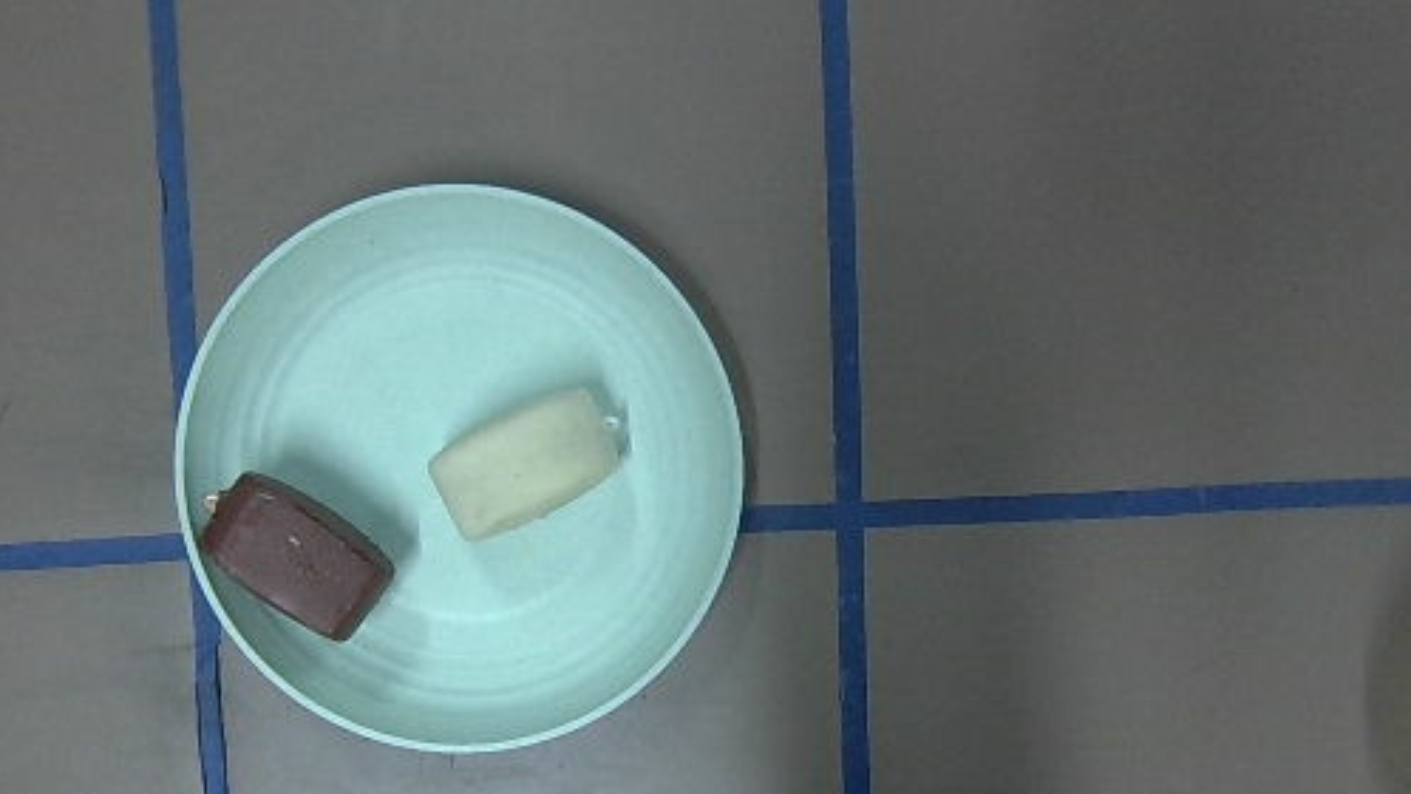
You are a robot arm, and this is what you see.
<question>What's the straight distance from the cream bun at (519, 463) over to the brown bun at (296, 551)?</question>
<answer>81 mm.</answer>
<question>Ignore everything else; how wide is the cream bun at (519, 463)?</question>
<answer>36 mm.</answer>
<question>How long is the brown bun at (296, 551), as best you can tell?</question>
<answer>65 mm.</answer>
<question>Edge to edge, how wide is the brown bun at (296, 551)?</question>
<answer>38 mm.</answer>
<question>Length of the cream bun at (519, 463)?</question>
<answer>72 mm.</answer>
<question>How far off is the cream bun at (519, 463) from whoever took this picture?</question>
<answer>447 mm.</answer>
